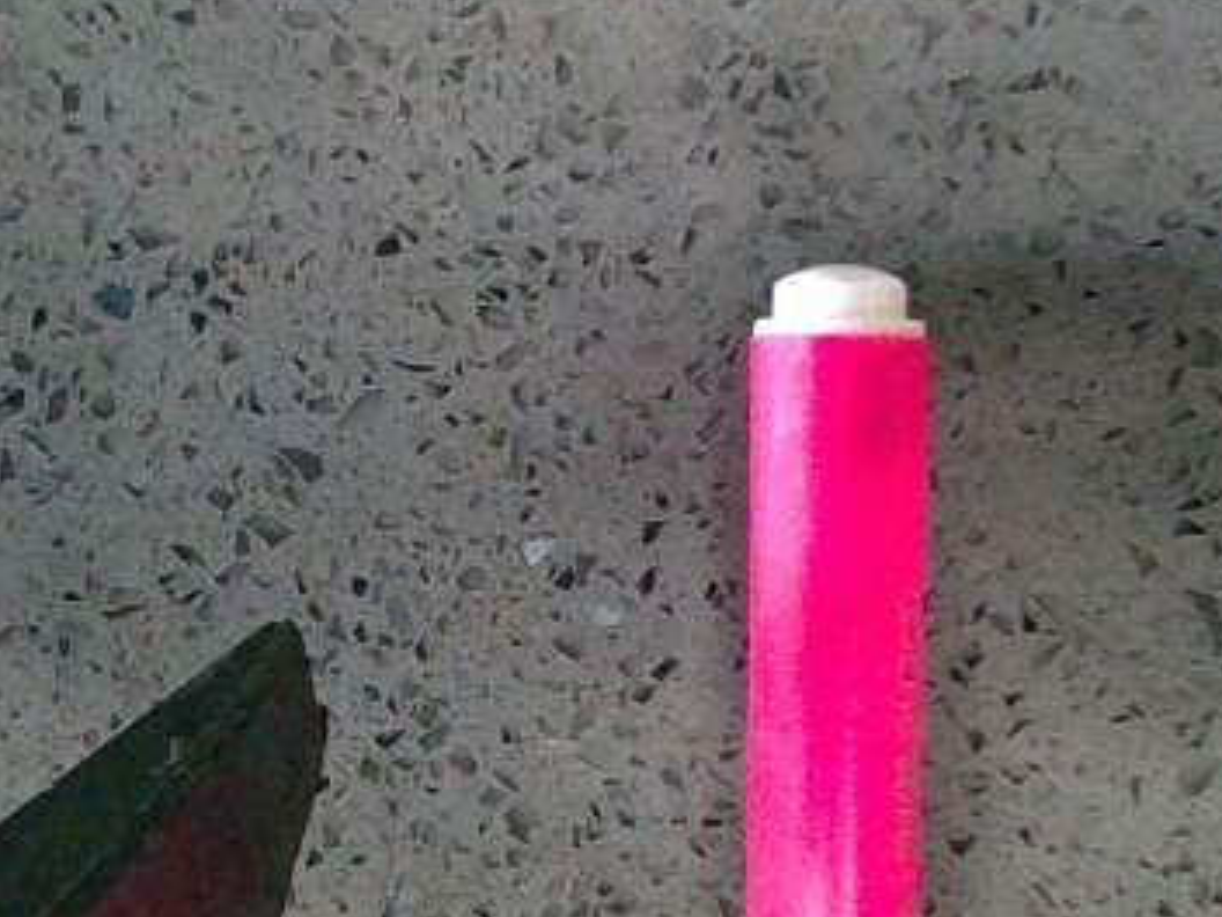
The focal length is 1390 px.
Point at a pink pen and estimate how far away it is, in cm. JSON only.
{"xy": [841, 359], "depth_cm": 11.5}
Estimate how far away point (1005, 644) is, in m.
0.126
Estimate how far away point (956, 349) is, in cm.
12.7
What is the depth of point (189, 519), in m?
0.131
